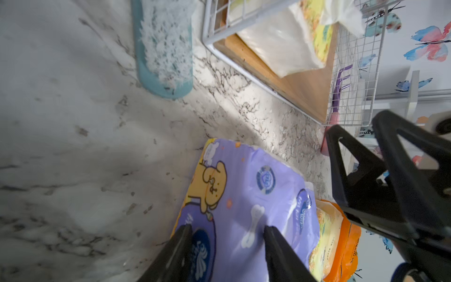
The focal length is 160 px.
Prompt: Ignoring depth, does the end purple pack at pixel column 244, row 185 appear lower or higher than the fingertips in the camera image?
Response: higher

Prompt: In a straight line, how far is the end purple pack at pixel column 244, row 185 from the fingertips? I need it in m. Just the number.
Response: 0.034

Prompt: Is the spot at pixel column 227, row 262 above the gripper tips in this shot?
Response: no

